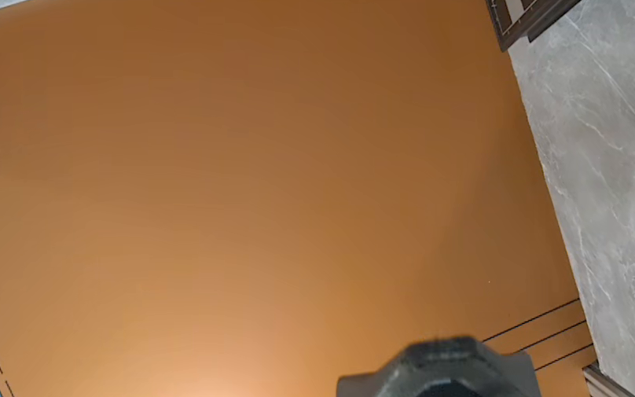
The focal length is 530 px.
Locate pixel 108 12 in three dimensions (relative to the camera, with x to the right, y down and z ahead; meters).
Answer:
(-0.245, -0.213, 0.744)

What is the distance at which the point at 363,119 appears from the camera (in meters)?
0.738

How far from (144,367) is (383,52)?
1.662ft

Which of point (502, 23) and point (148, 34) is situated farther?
point (148, 34)

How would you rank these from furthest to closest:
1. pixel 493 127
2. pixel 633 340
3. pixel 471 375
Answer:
pixel 493 127, pixel 633 340, pixel 471 375

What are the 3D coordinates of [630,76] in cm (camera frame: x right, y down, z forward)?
(27.0, -10.0, 41.6)

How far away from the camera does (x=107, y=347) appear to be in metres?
0.752

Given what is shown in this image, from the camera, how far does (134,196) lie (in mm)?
747

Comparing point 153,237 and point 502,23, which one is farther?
point 153,237

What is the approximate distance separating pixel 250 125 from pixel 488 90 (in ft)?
1.086

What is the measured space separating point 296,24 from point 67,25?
0.274m

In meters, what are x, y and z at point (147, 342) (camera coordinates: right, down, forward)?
(-0.212, 0.179, 0.750)

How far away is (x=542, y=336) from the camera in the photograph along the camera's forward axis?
0.736 m

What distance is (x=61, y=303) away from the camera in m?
0.752

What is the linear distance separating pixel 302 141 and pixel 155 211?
206 mm

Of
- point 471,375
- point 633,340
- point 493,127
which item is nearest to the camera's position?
point 471,375

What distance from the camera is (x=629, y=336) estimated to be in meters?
0.554

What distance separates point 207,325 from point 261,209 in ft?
0.529

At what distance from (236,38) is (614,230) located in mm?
523

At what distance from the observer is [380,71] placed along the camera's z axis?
737mm

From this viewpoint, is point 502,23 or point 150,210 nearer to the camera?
point 502,23

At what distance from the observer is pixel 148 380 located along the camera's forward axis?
2.464ft

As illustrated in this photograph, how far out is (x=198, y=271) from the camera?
2.449 feet
